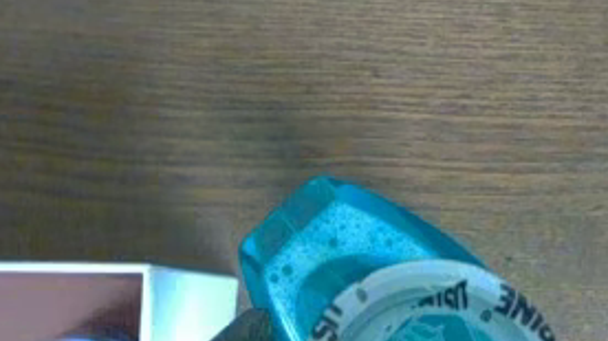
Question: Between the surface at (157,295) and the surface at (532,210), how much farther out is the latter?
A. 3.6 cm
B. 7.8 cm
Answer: B

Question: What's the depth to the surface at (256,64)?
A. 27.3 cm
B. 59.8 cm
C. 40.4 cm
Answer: A

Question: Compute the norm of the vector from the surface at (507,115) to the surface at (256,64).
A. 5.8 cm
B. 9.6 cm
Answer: B

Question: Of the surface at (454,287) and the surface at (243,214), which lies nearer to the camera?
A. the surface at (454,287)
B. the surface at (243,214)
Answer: A

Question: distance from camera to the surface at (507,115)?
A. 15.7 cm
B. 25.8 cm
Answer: B

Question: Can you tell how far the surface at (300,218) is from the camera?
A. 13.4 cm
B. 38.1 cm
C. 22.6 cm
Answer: A

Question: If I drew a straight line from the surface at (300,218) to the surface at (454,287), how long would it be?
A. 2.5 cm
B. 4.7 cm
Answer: B

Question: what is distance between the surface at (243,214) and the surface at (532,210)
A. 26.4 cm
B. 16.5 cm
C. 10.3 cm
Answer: C

